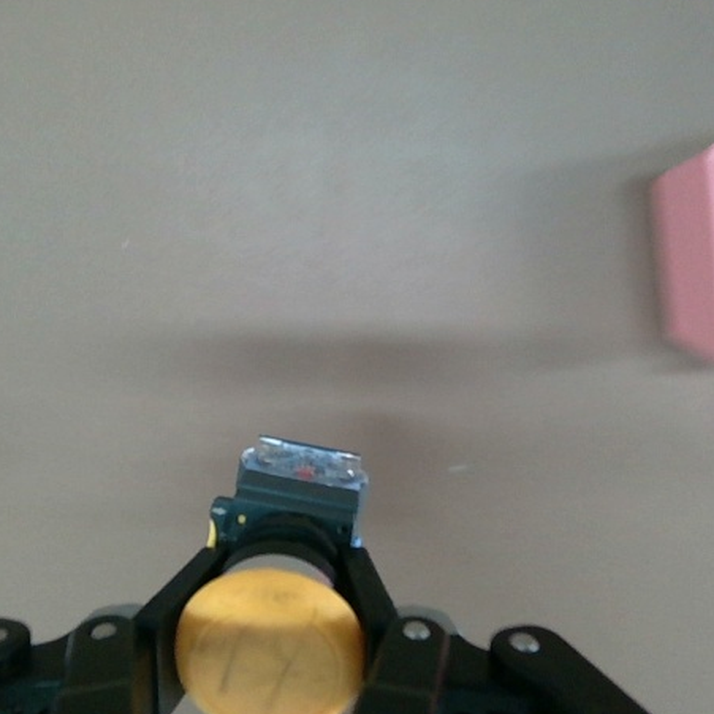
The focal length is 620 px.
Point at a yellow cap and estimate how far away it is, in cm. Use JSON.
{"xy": [268, 640], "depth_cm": 11.9}
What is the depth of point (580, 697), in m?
0.096
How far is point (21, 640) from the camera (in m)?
0.106
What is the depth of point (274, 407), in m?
0.353
